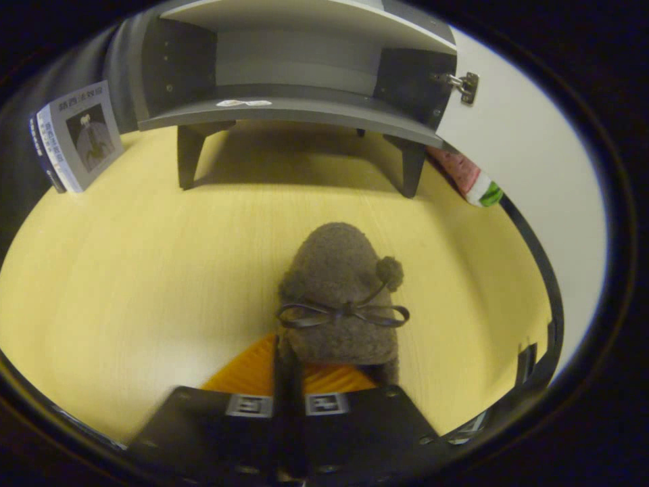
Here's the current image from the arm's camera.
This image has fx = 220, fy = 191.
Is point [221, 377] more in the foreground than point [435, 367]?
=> Yep.
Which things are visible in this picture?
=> A fuzzy brown item with a bow, a grey shelf, books, a red and green object, a wooden surface and a gripper are visible.
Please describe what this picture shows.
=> A wide-angle view shows a gripper with orange fingers at a fuzzy brown slipper-like item with a bow, on a light wooden surface with a grey shelf and books behind it.
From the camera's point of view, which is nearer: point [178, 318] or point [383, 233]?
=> Point [178, 318].
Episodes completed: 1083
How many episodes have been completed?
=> 1083 episodes.
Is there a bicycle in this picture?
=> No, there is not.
